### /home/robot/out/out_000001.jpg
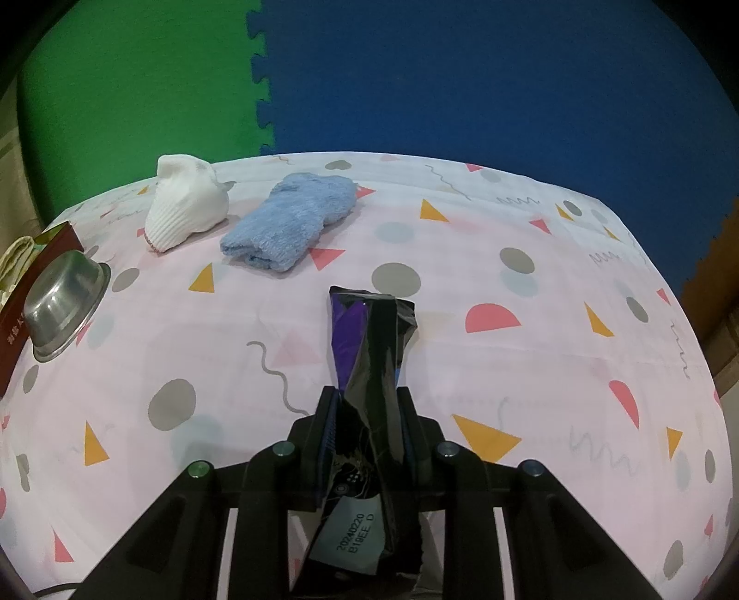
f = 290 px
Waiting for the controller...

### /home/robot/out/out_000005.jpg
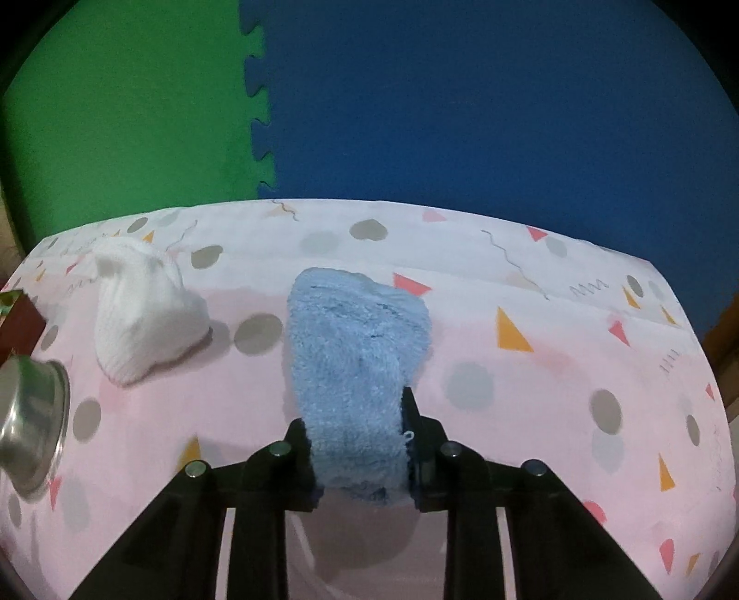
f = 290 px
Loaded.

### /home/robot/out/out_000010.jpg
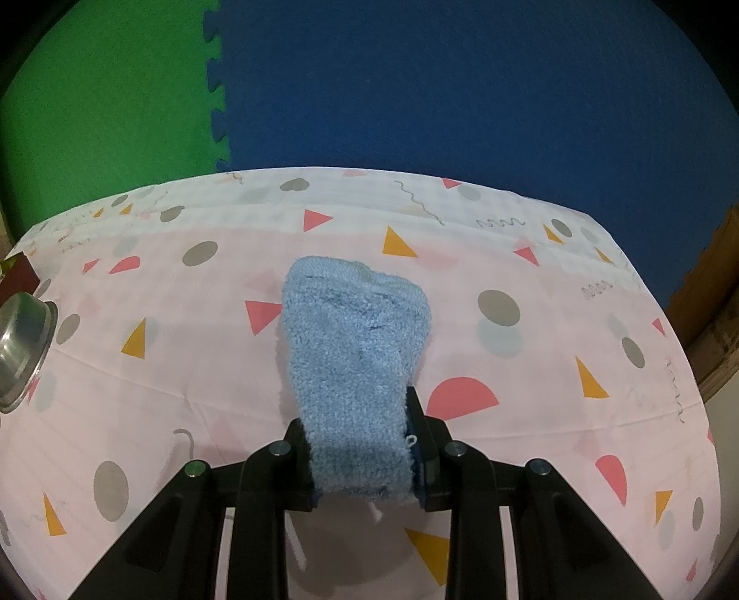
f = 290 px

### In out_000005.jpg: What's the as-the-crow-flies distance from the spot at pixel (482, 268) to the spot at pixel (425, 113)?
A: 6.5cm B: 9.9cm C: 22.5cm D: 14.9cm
D

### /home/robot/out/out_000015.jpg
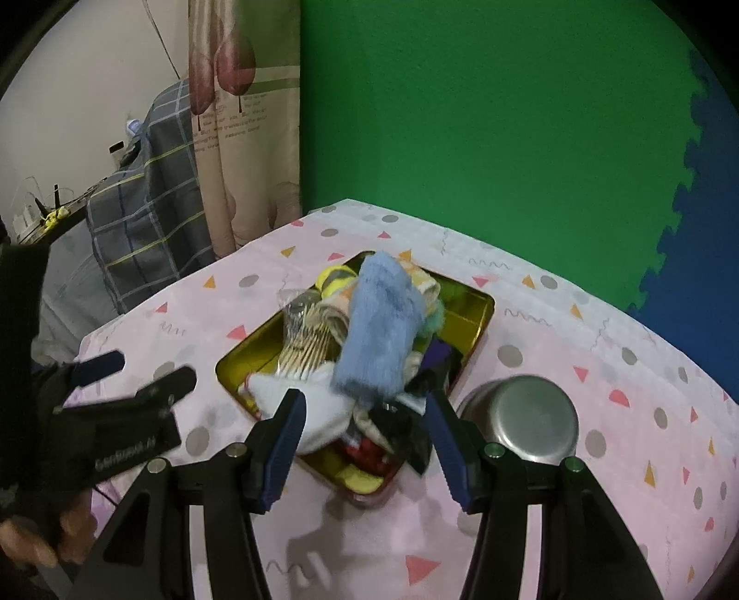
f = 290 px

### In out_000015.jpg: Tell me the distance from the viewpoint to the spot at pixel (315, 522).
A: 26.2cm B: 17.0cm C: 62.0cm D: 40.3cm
B

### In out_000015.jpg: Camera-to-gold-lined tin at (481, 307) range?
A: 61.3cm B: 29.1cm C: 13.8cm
B

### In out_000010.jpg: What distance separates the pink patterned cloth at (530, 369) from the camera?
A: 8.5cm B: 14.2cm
B

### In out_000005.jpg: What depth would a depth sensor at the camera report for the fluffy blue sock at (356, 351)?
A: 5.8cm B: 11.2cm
B

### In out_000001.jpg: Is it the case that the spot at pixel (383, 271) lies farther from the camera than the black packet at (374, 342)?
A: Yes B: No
A

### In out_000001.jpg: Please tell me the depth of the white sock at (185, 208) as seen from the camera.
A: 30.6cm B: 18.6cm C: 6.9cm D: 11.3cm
B

